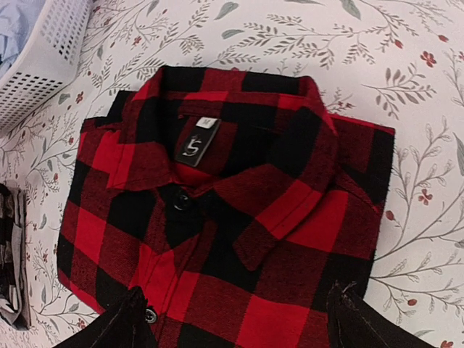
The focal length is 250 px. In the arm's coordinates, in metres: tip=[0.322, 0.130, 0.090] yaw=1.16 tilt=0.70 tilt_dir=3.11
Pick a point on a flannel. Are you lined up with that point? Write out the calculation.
Flannel: at (235, 243)
Going straight down, the gripper lands at: (260, 275)
Error right in the image ~ -0.015 m
Error up in the image ~ 0.020 m
Image right, in the arm's axes = (cos(yaw), sin(yaw)) = (cos(1.16), sin(1.16)) = (0.399, 0.917)
Image up, in the arm's axes = (-sin(yaw), cos(yaw)) = (-0.917, 0.399)
Move = error right * image right + error up * image up = -0.015 * (0.399, 0.917) + 0.020 * (-0.917, 0.399) = (-0.024, -0.006) m
Target = tip + move = (0.322, 0.130) + (-0.024, -0.006) = (0.298, 0.124) m
Length of the move = sqrt((-0.024)**2 + (-0.006)**2) = 0.025 m
Lined up (within 0.02 m)? 0.025 >= 0.02, so no
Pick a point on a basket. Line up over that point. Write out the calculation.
Basket: at (44, 68)
Going straight down, the gripper lands at: (260, 275)
Error right in the image ~ -0.248 m
Error up in the image ~ 0.209 m
Image right, in the arm's axes = (cos(yaw), sin(yaw)) = (cos(1.16), sin(1.16)) = (0.399, 0.917)
Image up, in the arm's axes = (-sin(yaw), cos(yaw)) = (-0.917, 0.399)
Move = error right * image right + error up * image up = -0.248 * (0.399, 0.917) + 0.209 * (-0.917, 0.399) = (-0.291, -0.144) m
Target = tip + move = (0.322, 0.130) + (-0.291, -0.144) = (0.031, -0.014) m
Length of the move = sqrt((-0.291)**2 + (-0.144)**2) = 0.325 m
Already lined up (within 0.02 m)? 0.325 >= 0.02, so no
